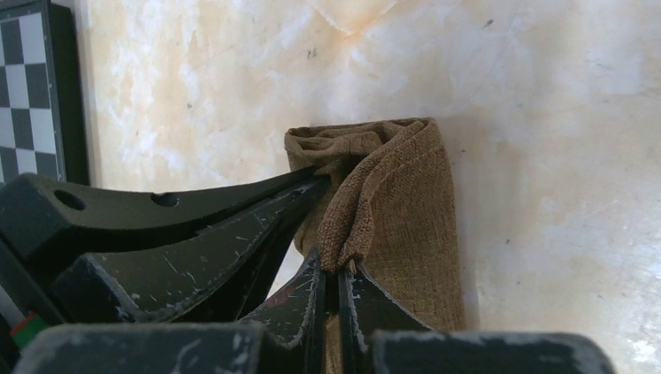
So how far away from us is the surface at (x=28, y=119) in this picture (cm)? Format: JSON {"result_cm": 33.4}
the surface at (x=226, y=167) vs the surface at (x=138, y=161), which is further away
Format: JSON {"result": "surface at (x=138, y=161)"}
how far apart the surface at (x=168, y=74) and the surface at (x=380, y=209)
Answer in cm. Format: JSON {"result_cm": 19.3}
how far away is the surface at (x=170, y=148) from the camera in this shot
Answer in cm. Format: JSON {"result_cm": 27.2}
